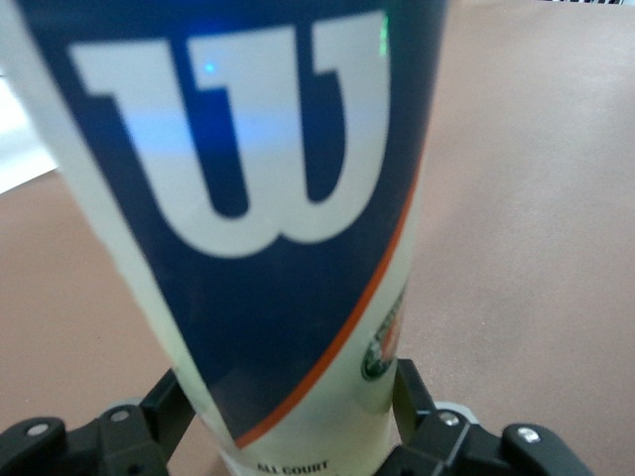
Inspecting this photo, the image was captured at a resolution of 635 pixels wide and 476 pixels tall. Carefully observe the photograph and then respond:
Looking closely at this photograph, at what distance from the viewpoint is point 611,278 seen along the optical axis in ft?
0.851

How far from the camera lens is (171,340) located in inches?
3.50

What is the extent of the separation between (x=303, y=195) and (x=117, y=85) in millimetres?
35

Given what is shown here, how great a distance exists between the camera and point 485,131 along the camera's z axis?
1.413ft

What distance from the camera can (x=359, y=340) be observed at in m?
0.096

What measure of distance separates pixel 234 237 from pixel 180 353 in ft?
0.126

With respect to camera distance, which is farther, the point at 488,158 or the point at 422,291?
the point at 488,158

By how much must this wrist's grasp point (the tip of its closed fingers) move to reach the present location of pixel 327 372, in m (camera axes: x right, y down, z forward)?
(0.012, -0.030, -0.068)

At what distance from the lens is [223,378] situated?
0.305ft

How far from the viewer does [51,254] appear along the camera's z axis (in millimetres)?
314

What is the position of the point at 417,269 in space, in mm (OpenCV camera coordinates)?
(70, 19, 278)

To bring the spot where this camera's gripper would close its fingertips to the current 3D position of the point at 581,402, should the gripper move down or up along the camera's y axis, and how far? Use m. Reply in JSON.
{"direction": "down", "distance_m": 0.021}

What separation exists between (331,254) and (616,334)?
23.7 centimetres

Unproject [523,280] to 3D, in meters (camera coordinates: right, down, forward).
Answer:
(0.139, 0.026, 0.263)

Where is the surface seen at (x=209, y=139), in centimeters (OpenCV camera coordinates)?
(-1.8, -1.7, 6.2)

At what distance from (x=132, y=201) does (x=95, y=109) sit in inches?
0.62

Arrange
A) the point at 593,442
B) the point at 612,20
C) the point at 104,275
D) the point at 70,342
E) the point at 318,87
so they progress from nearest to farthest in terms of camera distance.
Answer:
1. the point at 318,87
2. the point at 593,442
3. the point at 70,342
4. the point at 104,275
5. the point at 612,20

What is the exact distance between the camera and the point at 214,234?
0.071 meters

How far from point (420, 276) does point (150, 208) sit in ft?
0.753

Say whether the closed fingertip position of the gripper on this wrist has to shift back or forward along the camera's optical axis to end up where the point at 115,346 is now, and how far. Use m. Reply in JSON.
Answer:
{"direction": "forward", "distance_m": 0.077}

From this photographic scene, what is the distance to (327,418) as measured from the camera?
10.8 cm

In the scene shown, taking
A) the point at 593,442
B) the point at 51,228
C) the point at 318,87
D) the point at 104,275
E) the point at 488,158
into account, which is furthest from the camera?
the point at 488,158

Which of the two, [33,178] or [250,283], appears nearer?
[250,283]

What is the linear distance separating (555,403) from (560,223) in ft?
0.530

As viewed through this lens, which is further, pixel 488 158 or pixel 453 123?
pixel 453 123

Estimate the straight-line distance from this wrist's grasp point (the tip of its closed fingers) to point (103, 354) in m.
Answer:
0.145

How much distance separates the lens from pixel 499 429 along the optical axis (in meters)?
0.190
